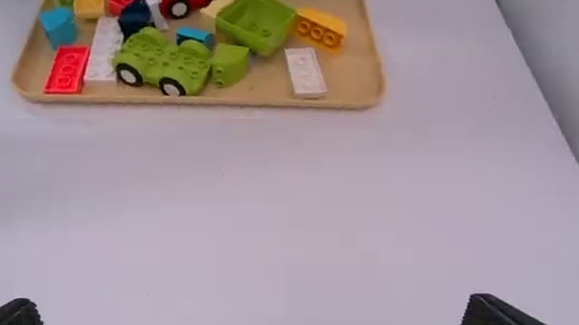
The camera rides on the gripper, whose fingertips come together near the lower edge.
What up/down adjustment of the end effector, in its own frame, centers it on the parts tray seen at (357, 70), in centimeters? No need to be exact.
down by 5 centimeters
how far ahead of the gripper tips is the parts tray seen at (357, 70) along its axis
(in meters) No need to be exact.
0.40 meters
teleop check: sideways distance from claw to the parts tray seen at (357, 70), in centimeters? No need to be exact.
right by 11 centimeters
